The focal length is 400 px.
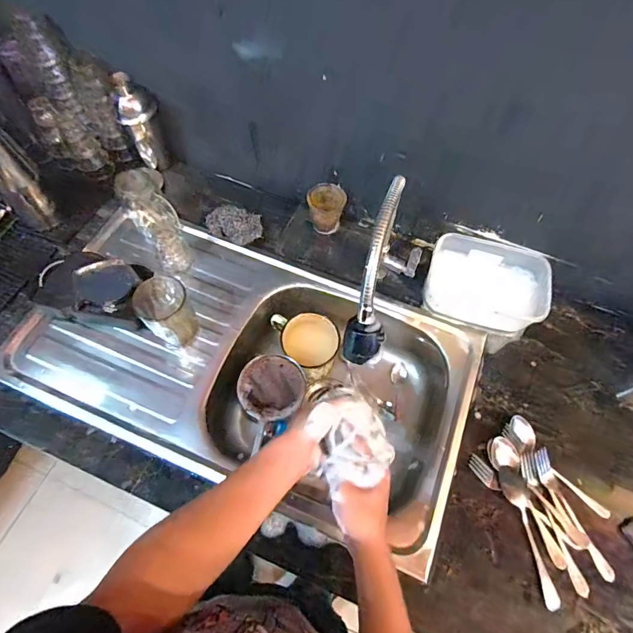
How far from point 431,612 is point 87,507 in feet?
4.626

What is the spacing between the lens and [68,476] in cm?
146.9

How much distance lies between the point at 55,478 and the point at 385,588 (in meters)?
1.433

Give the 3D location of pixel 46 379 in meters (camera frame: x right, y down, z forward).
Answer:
(-0.455, 0.107, 0.698)

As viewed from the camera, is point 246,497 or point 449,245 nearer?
point 246,497

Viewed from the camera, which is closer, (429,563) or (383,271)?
(429,563)

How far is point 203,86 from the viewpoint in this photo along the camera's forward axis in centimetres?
81.3

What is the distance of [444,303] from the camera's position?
2.420ft

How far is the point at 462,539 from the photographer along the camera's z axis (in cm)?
57.4

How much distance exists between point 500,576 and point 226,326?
1.812 feet

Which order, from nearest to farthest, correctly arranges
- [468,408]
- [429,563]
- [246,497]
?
[246,497] → [429,563] → [468,408]

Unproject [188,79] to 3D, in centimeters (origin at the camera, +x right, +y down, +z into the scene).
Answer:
(-25.5, -47.3, 80.5)

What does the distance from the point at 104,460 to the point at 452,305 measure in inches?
24.48

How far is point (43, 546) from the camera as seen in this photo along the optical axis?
1425mm

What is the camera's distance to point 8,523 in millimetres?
1359

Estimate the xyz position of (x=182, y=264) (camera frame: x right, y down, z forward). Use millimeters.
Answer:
(-245, -96, 750)

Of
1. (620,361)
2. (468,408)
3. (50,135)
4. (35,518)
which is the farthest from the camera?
(35,518)

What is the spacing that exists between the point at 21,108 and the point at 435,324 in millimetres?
886

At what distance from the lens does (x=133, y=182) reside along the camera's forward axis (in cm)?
71.9

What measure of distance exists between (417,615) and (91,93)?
1032mm

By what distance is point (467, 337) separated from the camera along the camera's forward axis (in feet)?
2.330

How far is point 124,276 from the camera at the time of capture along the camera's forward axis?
75.6cm

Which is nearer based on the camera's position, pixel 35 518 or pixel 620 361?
pixel 620 361
